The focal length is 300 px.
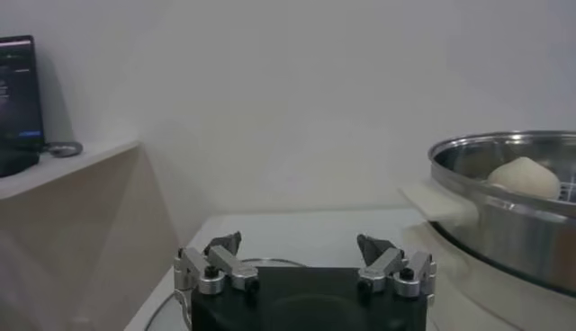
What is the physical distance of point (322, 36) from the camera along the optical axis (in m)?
0.642

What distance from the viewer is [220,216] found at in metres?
0.736

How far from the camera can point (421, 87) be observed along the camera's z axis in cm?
65.0

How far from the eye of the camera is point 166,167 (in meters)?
0.754

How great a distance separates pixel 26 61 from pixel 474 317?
3.204 ft

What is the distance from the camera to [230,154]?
0.728 metres

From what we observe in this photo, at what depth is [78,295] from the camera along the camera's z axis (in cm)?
89.2

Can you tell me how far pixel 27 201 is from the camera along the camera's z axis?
2.686 ft

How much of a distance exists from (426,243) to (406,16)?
0.506 meters

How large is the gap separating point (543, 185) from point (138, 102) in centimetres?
79.0

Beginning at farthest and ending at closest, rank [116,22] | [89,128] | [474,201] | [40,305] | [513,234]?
[40,305]
[89,128]
[116,22]
[474,201]
[513,234]

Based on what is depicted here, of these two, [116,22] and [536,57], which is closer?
[536,57]

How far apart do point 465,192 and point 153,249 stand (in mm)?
802

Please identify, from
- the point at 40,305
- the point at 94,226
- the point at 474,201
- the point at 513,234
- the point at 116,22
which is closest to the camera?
the point at 513,234

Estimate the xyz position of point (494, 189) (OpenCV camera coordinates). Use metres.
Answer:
(0.169, 0.019, 0.242)

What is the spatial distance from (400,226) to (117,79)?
2.407ft

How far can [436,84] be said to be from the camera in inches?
25.46

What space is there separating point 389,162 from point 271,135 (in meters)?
0.286

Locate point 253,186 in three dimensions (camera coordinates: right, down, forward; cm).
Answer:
(-9.1, 5.0, 74.3)

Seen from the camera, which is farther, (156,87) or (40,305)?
(40,305)

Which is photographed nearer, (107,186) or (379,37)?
(379,37)

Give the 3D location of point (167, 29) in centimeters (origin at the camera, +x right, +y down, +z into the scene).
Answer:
(-27.7, -31.2, 66.8)

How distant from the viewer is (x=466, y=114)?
2.153 ft
